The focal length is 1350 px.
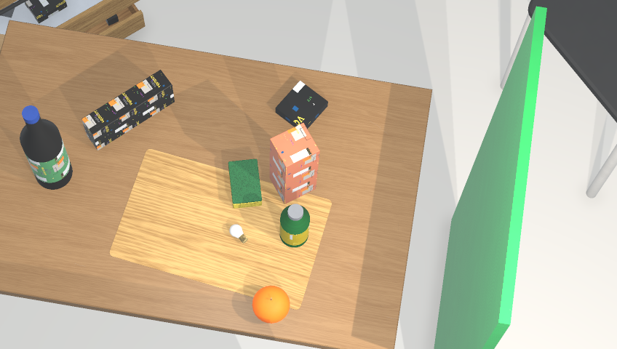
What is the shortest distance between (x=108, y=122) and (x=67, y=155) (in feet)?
0.348

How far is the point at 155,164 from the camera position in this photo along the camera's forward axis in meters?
2.765

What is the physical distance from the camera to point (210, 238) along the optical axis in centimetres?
271.1

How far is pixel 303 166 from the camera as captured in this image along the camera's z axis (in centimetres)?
259.4

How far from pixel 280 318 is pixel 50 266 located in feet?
1.548

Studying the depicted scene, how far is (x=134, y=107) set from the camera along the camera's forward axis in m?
2.716

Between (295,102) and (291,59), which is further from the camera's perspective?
(291,59)

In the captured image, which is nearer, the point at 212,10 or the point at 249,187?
the point at 249,187

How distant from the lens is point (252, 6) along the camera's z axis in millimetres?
3796

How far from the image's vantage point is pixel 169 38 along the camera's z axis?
3.751 metres

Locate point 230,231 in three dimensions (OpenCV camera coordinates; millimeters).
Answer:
(-156, 114, 2699)

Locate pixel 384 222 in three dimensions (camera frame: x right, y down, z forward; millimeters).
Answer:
(154, 96, 2736)

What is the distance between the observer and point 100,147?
2768mm

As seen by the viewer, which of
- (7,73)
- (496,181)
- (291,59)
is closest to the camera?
(496,181)

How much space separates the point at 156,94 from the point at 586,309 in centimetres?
138.8

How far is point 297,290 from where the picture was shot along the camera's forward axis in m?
2.679

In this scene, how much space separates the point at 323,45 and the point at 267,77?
36.88 inches
